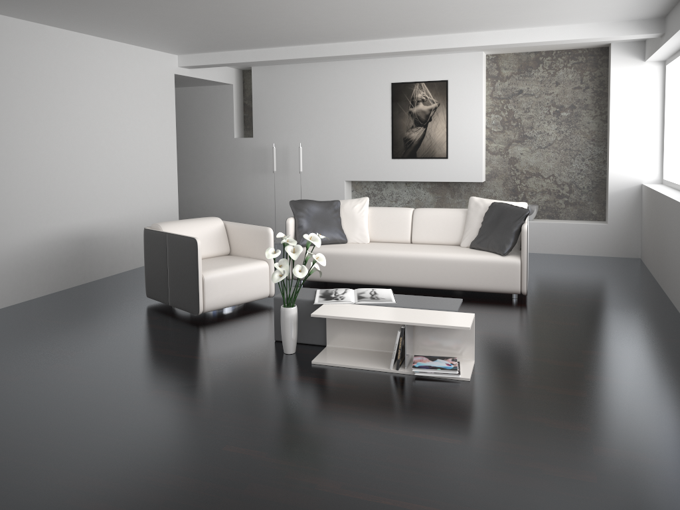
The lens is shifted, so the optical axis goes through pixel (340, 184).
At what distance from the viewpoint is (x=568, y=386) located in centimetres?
326

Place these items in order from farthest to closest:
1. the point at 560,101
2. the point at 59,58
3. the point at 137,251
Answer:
the point at 560,101, the point at 137,251, the point at 59,58

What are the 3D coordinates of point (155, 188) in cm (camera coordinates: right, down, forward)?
(-218, 5, 690)

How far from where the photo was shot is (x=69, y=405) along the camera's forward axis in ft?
10.2

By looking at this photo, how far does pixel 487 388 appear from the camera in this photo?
128 inches

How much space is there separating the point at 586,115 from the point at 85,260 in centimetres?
595

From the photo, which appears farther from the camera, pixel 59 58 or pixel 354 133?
pixel 354 133

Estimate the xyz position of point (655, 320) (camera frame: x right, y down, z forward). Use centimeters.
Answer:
(240, 103, 445)

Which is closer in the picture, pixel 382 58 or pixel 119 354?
pixel 119 354

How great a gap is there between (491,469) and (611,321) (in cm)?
247

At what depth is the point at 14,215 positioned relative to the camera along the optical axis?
16.8 ft

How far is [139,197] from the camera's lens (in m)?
6.64

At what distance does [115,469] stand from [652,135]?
21.1ft

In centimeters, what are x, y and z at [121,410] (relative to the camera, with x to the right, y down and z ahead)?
(-113, 117, 303)

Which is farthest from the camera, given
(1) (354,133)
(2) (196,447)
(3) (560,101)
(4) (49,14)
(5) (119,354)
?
(1) (354,133)

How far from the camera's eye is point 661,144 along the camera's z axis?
6.66 meters

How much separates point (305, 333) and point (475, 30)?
3.59 metres

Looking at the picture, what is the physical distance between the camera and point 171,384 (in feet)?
11.0

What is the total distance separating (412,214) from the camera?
234 inches

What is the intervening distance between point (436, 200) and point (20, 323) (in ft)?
16.8

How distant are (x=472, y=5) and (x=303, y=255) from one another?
2710 millimetres

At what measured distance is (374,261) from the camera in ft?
17.7

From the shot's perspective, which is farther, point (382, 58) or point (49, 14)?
point (382, 58)
